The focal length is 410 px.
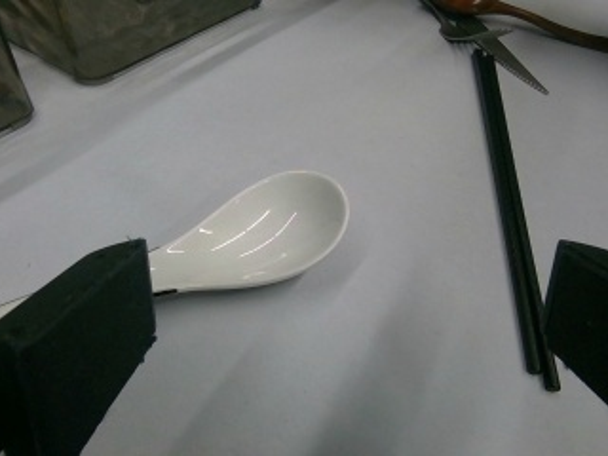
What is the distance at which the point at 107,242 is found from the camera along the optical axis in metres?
0.152

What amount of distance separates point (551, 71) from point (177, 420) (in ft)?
1.085

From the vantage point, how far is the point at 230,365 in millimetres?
131

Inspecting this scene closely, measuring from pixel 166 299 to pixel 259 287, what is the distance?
1.26 inches

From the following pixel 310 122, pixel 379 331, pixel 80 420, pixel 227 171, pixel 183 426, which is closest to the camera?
pixel 80 420

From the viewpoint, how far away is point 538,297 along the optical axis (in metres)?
0.162

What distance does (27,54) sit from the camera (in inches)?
8.39

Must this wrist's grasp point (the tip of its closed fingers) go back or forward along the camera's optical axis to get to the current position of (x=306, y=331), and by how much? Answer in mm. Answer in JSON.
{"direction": "forward", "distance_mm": 29}

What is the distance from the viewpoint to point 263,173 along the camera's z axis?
187 mm

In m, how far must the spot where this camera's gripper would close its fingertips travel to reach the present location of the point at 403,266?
0.061

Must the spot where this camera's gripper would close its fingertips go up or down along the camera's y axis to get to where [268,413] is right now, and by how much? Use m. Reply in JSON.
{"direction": "down", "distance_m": 0.048}

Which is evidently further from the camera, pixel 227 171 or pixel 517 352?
pixel 227 171

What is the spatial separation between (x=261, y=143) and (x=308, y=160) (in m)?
0.025

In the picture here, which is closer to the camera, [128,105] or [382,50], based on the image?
[128,105]

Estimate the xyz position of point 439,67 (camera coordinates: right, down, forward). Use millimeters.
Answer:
(92, -109, 276)

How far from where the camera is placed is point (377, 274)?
0.532ft

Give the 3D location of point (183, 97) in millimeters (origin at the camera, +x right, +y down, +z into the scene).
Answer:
(-62, -66, 211)

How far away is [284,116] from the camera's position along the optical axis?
8.47 inches

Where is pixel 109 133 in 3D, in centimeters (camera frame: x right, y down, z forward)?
(-8.8, -4.2, 18.7)

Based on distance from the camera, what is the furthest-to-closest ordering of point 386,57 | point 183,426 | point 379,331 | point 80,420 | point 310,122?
point 386,57
point 310,122
point 379,331
point 183,426
point 80,420

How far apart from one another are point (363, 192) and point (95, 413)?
0.473ft

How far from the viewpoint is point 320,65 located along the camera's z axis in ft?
0.828

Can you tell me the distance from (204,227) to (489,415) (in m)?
0.115

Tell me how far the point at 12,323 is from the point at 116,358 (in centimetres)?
2.0

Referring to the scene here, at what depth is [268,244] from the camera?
0.152 meters

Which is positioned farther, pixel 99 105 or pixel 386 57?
pixel 386 57

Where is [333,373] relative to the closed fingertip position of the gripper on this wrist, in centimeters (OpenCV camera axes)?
(-0.2, 4.0, 2.1)
